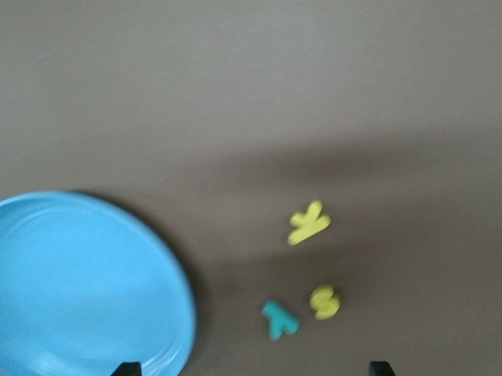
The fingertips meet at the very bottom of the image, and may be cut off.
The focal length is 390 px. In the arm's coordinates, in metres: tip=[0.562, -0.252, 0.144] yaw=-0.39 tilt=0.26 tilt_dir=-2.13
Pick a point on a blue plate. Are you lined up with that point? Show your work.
Blue plate: pixel (73, 292)
Where the gripper would land: (275, 238)
Offset right in the picture ≈ -0.171 m
Offset up in the picture ≈ -0.044 m
Picture right, in the arm's axes = (cos(yaw), sin(yaw)) = (cos(-0.39), sin(-0.39)) = (0.925, -0.380)
Picture up, in the arm's axes = (-sin(yaw), cos(yaw)) = (0.380, 0.925)
Move = offset right * picture right + offset up * picture up = -0.171 * (0.925, -0.380) + (-0.044) * (0.380, 0.925) = (-0.175, 0.024) m
New position = tip + move = (0.562, -0.252) + (-0.175, 0.024) = (0.387, -0.228) m
Distance to move = sqrt((-0.175)^2 + 0.024^2) = 0.177 m
Lined up (within 0.02 m)? 0.177 >= 0.02, so no
